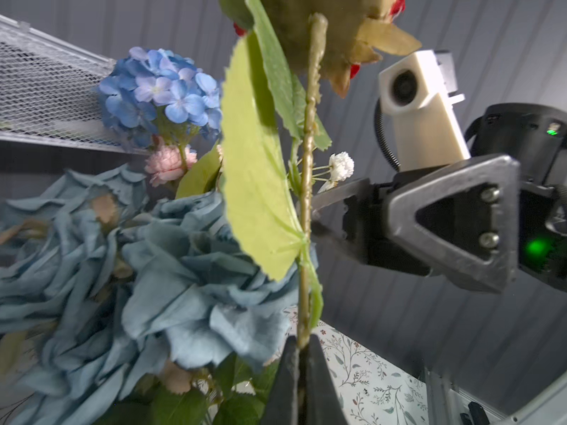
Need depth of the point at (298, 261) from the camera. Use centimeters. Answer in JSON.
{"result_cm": 8.3}
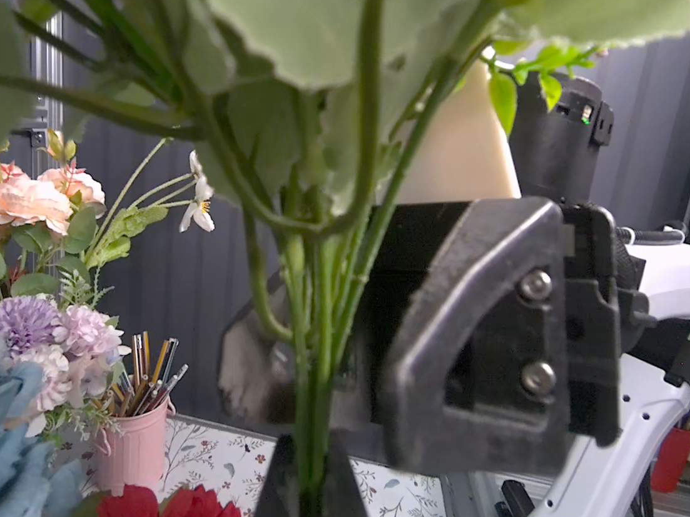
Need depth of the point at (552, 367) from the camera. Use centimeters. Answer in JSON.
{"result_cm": 11.6}
